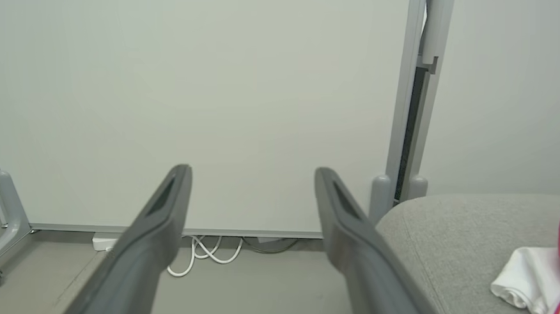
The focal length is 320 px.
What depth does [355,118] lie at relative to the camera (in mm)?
679

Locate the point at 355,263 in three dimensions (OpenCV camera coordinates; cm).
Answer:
(1.8, 2.5, 7.6)

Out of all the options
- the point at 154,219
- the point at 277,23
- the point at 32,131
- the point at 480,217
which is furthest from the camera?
the point at 32,131

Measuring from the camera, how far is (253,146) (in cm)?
70.9

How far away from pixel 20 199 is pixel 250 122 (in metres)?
0.679

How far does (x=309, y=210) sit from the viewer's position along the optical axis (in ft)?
2.544

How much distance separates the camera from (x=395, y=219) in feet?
1.474

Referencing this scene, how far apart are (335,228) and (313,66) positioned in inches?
23.15

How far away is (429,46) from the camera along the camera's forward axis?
0.621 m

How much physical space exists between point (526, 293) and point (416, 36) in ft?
1.612

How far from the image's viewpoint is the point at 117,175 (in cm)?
74.8

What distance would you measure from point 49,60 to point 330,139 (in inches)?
25.00

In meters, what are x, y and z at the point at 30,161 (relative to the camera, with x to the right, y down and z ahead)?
(-0.634, 0.012, 0.737)

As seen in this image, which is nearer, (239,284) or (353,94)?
(353,94)

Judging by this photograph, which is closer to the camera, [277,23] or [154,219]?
[154,219]

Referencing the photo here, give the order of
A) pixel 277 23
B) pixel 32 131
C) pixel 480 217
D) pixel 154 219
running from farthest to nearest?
pixel 32 131
pixel 277 23
pixel 480 217
pixel 154 219

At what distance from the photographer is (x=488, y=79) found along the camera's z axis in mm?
639

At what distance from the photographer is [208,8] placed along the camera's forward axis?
59.0 cm

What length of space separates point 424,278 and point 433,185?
46.4 cm

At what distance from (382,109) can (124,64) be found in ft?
1.799

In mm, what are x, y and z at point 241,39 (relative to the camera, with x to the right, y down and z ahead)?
(-77, -232, 614)

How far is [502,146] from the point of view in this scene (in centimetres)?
69.7
